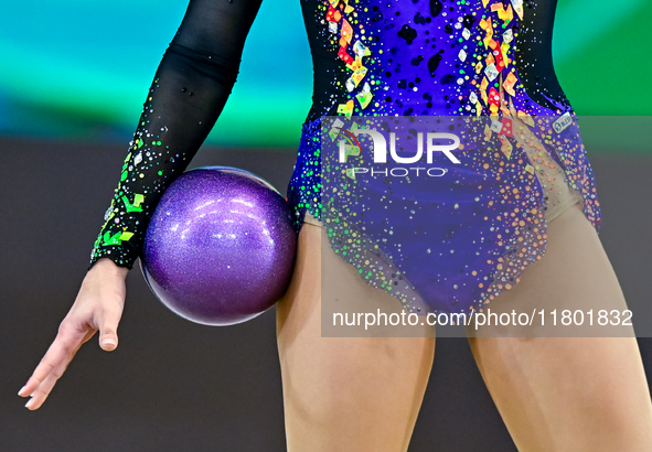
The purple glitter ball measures 18.5 centimetres across.
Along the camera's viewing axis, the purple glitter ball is 114.9 centimetres out.
